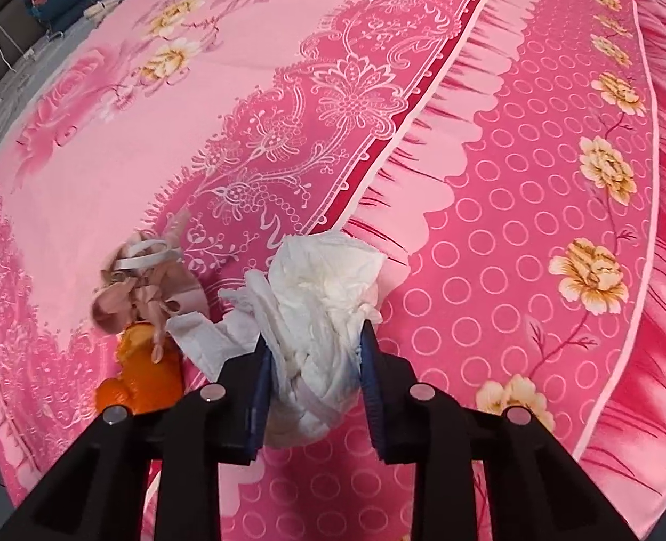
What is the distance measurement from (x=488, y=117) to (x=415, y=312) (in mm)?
136

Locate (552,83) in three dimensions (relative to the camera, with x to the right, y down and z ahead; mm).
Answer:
(168, -136, 175)

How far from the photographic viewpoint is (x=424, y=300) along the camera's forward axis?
157 millimetres

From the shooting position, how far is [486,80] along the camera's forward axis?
0.615 ft

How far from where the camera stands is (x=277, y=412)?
0.356 ft

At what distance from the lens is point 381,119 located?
196 millimetres

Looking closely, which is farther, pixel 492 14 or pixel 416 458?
pixel 492 14

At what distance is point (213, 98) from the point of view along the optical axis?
24.3 centimetres

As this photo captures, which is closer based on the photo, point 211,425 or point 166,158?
point 211,425

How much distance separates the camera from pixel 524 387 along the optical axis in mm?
132

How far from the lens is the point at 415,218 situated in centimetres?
17.1

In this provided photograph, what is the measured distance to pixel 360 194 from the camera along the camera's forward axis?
18.2 cm

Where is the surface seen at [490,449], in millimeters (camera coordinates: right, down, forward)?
(42, 48, 71)

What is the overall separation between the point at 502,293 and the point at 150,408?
0.601ft

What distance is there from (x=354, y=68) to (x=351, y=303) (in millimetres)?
189

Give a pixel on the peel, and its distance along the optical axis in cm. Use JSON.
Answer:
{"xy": [145, 376], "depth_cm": 14.0}

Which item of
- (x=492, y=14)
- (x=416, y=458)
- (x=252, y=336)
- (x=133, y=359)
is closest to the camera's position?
(x=416, y=458)

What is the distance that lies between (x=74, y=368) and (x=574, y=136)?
0.39 metres
